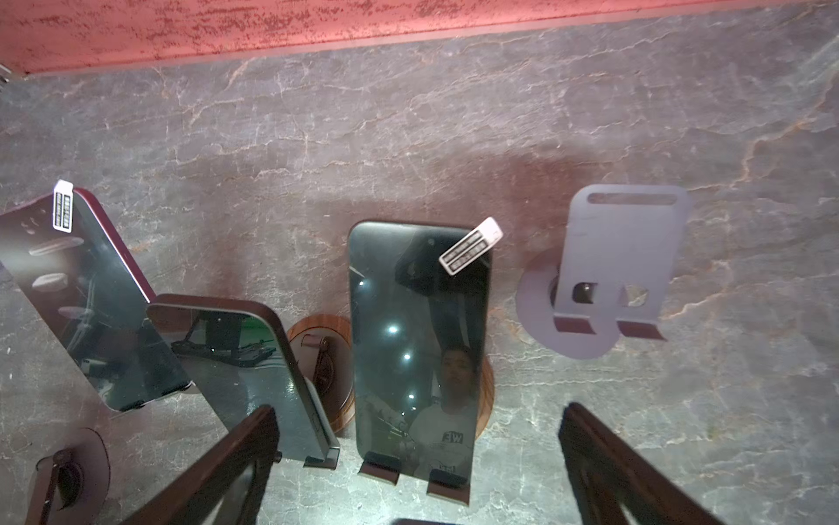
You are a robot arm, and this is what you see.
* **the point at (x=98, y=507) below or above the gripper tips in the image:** below
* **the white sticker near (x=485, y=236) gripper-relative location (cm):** right 3, up 4, forward 6
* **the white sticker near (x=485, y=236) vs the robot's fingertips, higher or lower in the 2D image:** higher
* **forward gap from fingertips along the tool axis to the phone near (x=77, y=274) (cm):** 11
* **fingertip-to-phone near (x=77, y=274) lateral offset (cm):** left 22
